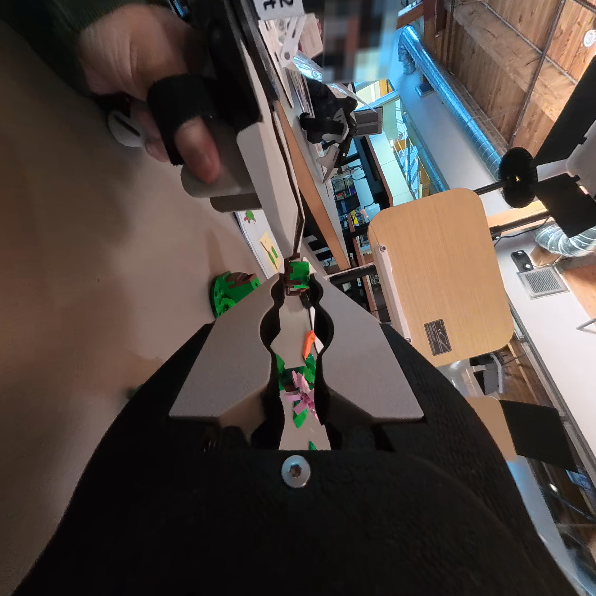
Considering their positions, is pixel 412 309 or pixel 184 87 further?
pixel 412 309

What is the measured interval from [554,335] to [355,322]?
436.2cm

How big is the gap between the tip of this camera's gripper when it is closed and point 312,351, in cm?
31.7

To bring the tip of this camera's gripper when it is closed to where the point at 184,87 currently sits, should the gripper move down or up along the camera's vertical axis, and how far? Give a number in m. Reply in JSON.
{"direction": "up", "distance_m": 0.087}

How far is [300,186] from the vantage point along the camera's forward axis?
1.619ft

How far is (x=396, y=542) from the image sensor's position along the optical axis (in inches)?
1.63

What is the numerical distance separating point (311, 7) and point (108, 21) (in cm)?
11.3

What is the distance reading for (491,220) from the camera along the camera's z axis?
257.9 cm

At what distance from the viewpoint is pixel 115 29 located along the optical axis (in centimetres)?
11.9

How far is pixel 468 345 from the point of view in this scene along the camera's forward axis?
20.31 inches

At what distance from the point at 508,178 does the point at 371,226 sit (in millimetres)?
2001

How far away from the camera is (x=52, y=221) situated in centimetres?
12.4

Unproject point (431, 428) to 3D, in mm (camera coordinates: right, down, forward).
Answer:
(33, 32, 61)

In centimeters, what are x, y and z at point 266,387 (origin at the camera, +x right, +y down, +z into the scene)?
(-0.9, 2.6, 7.2)

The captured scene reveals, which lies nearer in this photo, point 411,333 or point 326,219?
point 411,333

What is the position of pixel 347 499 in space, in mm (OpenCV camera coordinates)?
(9, 37, 46)

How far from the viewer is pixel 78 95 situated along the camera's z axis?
155mm

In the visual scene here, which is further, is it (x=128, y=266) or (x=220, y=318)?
(x=128, y=266)

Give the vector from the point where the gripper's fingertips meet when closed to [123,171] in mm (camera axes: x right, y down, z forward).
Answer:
(-120, -74, 19)

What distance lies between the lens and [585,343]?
2945 millimetres

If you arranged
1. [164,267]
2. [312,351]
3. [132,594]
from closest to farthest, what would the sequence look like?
[132,594] < [164,267] < [312,351]

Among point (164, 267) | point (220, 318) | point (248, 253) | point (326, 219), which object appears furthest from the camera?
point (326, 219)

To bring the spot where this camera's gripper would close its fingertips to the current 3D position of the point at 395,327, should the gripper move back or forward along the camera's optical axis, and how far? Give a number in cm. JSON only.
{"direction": "forward", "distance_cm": 35.7}

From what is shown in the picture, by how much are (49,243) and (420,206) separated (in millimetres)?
552

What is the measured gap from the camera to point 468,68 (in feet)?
14.74

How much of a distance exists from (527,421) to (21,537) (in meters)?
1.73

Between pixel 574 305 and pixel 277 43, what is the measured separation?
173.31 inches
